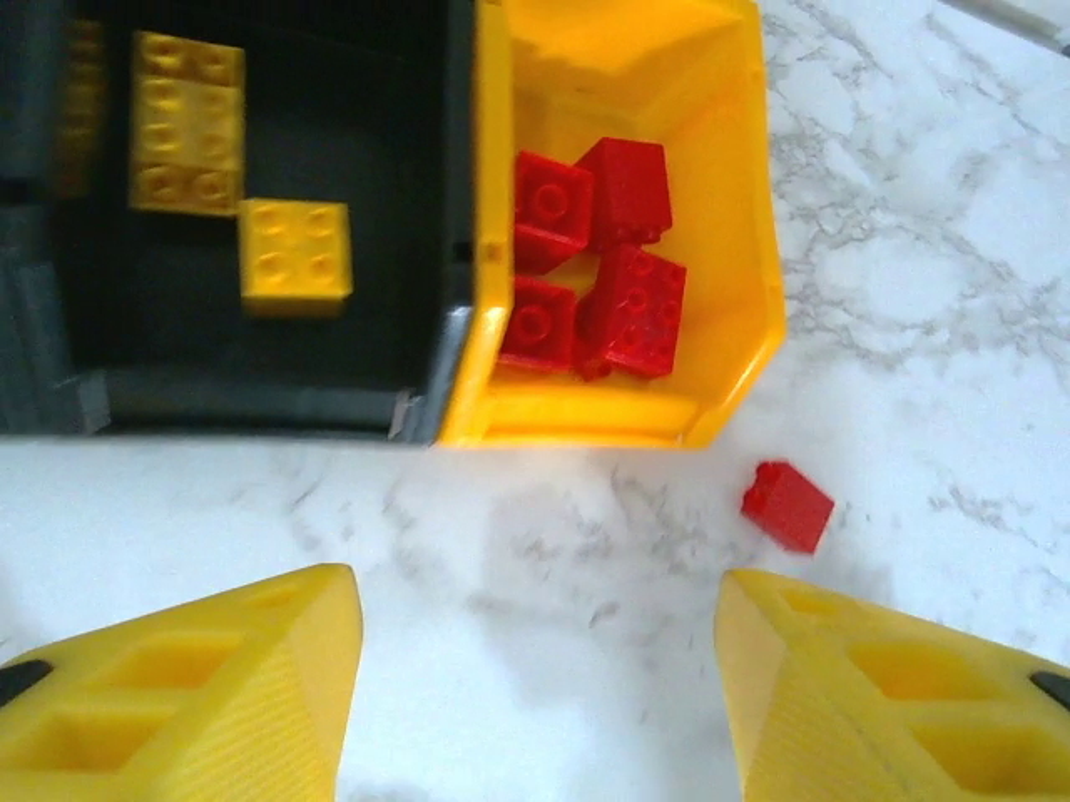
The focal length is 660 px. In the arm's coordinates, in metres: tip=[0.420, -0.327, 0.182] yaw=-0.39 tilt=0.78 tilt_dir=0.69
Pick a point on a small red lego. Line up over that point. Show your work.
Small red lego: pixel (555, 191)
Where the gripper would land: (352, 537)
Offset right in the image ~ 0.063 m
Offset up in the image ~ 0.133 m
Image right, in the arm's axes = (cos(yaw), sin(yaw)) = (cos(-0.39), sin(-0.39)) = (0.925, -0.380)
Image up, in the arm's axes = (-sin(yaw), cos(yaw)) = (0.380, 0.925)
Move = offset right * image right + offset up * image up = 0.063 * (0.925, -0.380) + 0.133 * (0.380, 0.925) = (0.109, 0.099) m
Goal = tip + move = (0.420, -0.327) + (0.109, 0.099) = (0.529, -0.228) m
Length of the move = sqrt(0.109**2 + 0.099**2) = 0.147 m
Already lined up (within 0.02 m)? 0.147 >= 0.02, so no
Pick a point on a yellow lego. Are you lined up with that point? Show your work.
Yellow lego: pixel (295, 241)
Where the gripper would land: (352, 537)
Offset right in the image ~ -0.030 m
Offset up in the image ~ 0.098 m
Image right, in the arm's axes = (cos(yaw), sin(yaw)) = (cos(-0.39), sin(-0.39)) = (0.925, -0.380)
Image up, in the arm's axes = (-sin(yaw), cos(yaw)) = (0.380, 0.925)
Move = offset right * image right + offset up * image up = -0.030 * (0.925, -0.380) + 0.098 * (0.380, 0.925) = (0.009, 0.102) m
Goal = tip + move = (0.420, -0.327) + (0.009, 0.102) = (0.429, -0.225) m
Length of the move = sqrt(0.009**2 + 0.102**2) = 0.102 m
Lined up (within 0.02 m)? 0.102 >= 0.02, so no
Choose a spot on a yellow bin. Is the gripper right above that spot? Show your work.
Yellow bin: pixel (574, 74)
Where the gripper would land: (352, 537)
Offset right in the image ~ 0.081 m
Offset up in the image ~ 0.200 m
Image right, in the arm's axes = (cos(yaw), sin(yaw)) = (cos(-0.39), sin(-0.39)) = (0.925, -0.380)
Image up, in the arm's axes = (-sin(yaw), cos(yaw)) = (0.380, 0.925)
Move = offset right * image right + offset up * image up = 0.081 * (0.925, -0.380) + 0.200 * (0.380, 0.925) = (0.151, 0.154) m
Goal = tip + move = (0.420, -0.327) + (0.151, 0.154) = (0.571, -0.173) m
Length of the move = sqrt(0.151**2 + 0.154**2) = 0.216 m
Lined up (within 0.02 m)? 0.216 >= 0.02, so no
